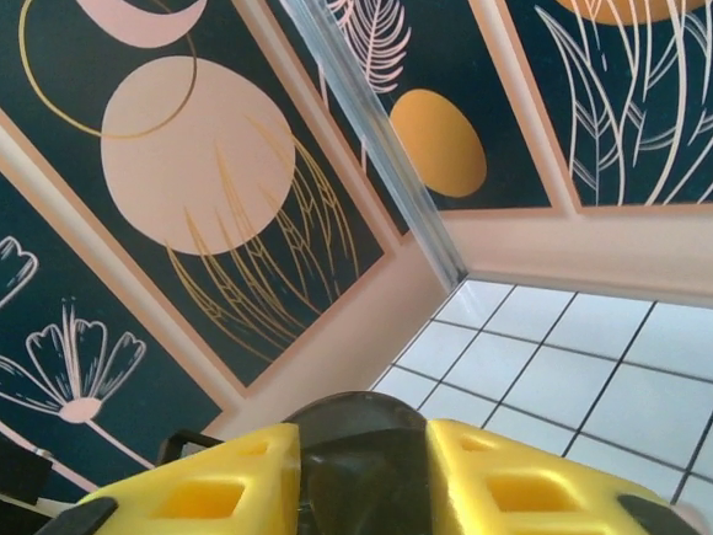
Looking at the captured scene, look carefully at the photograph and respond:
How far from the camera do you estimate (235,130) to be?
0.65 m

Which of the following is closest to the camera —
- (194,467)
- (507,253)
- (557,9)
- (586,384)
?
(194,467)

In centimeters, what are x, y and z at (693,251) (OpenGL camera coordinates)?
(37.9, 1.8, -54.2)

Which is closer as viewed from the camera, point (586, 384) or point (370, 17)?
point (586, 384)

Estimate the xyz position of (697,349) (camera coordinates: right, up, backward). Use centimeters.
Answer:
(35.2, -8.5, -49.9)

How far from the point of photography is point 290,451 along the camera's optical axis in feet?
0.26

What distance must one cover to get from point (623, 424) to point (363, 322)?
0.41 m

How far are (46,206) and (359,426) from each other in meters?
0.56

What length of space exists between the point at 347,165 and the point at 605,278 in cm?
40.3

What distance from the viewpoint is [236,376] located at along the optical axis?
2.229 ft

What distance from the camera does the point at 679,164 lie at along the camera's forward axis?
0.49m

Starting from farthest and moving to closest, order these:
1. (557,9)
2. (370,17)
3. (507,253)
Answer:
(507,253) > (370,17) > (557,9)

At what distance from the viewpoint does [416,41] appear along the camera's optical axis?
24.21 inches

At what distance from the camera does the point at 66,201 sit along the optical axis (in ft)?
1.80

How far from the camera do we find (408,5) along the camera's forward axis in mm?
586

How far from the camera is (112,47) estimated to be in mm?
561

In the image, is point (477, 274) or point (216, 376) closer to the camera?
point (216, 376)

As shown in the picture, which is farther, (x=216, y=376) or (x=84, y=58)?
(x=216, y=376)

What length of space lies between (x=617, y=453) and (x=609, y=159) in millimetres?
310

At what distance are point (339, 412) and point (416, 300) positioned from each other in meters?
0.75

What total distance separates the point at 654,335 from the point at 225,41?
25.06 inches

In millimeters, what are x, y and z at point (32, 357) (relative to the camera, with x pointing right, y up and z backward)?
(-365, -101, -540)

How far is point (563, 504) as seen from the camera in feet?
0.22
